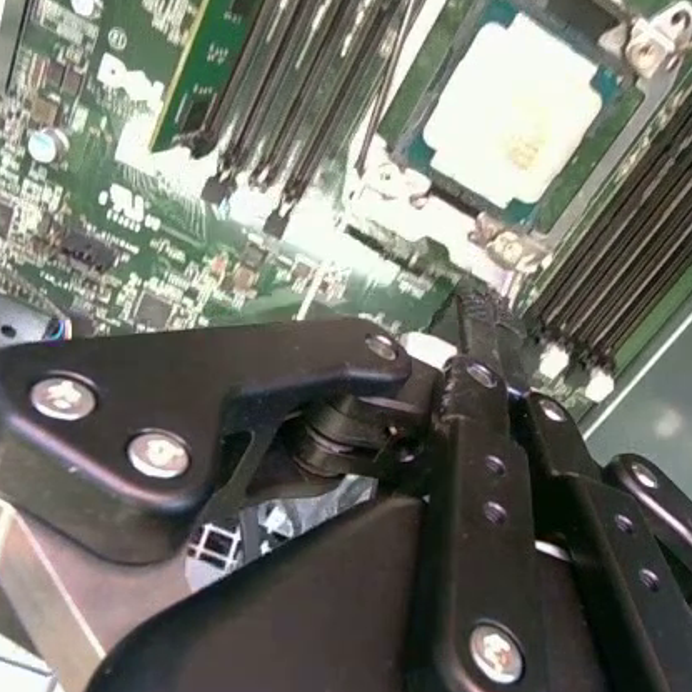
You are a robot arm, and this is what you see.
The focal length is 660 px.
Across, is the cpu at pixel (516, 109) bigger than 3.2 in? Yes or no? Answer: no
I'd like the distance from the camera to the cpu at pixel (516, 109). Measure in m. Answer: 0.195 m or so.
